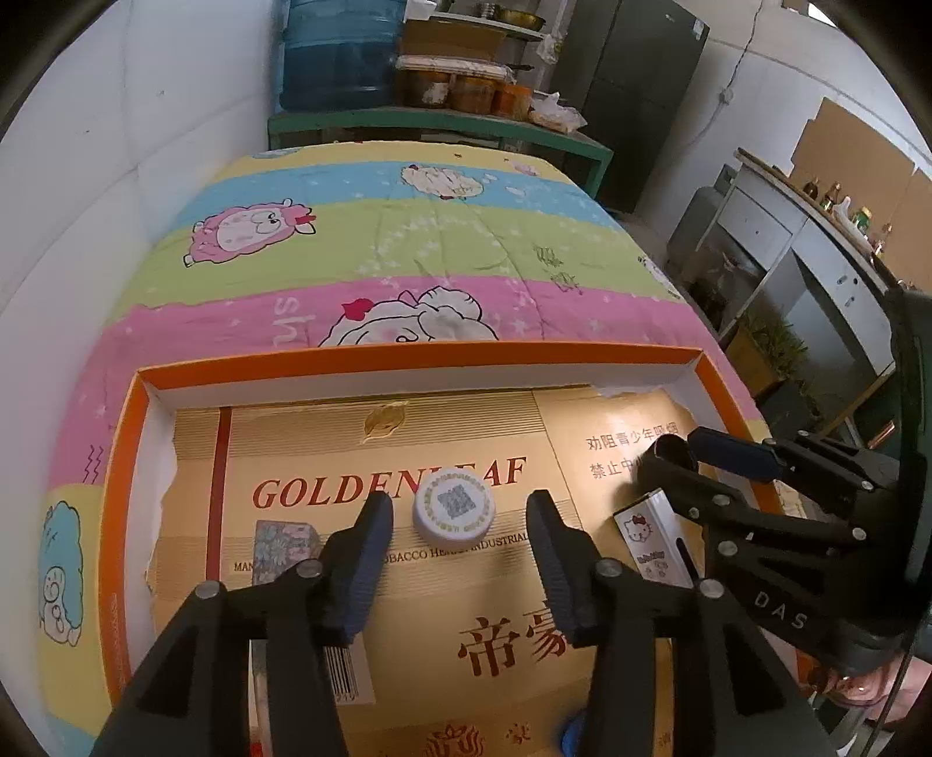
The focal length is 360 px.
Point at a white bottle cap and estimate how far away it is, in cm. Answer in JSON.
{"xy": [454, 505], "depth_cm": 12.3}
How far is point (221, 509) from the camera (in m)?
0.114
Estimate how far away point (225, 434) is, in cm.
13.2
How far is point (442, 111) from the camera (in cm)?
58.4
